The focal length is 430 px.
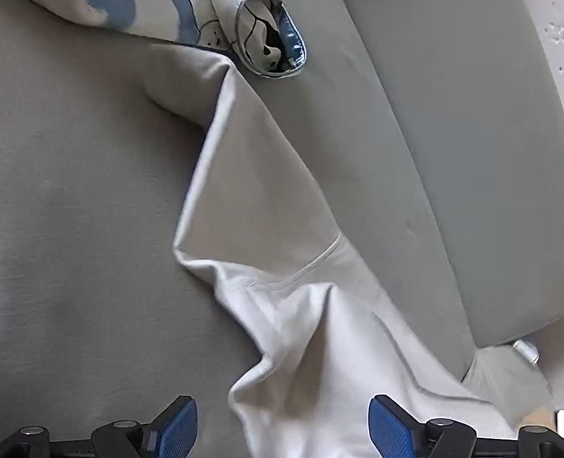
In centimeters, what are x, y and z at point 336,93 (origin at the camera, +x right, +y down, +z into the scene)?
(5.3, -14.0, 42.1)

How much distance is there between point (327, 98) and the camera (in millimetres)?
403

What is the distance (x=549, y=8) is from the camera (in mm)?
588

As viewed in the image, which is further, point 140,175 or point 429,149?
point 429,149

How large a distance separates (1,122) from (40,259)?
0.054 metres

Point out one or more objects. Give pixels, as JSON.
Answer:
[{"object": "cream garment", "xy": [285, 254]}]

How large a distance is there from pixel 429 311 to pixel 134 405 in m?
0.429

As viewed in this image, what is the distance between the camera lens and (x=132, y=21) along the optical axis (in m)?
0.193

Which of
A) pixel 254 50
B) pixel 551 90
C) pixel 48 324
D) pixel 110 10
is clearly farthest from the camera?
pixel 551 90

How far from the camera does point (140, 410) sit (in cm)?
15.4

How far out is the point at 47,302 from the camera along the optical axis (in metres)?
0.132

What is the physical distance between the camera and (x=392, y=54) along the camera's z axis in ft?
1.932

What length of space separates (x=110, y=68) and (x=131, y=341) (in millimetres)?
127

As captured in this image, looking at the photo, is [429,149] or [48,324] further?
[429,149]

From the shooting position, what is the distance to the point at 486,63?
0.573m

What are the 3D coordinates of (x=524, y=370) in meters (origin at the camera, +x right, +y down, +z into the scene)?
(0.447, 0.244, 0.667)

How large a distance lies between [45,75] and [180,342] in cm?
13.1

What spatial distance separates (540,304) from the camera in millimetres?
655
